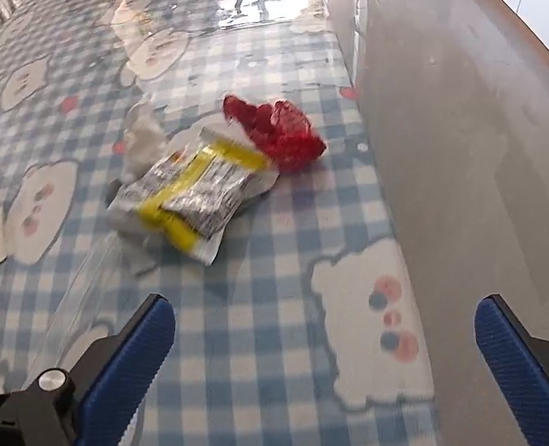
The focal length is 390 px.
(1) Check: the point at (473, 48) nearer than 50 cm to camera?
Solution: Nope.
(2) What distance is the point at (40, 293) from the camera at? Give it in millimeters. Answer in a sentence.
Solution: The point at (40, 293) lies at roughly 242 mm from the camera.
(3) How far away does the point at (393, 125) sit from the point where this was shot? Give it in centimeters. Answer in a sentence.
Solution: In camera coordinates, the point at (393, 125) has a depth of 96.5 cm.
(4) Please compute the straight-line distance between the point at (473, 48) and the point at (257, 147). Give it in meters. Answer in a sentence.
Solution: The real-world distance between the point at (473, 48) and the point at (257, 147) is approximately 1.208 m.
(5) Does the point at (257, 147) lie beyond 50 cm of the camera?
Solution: Nope.
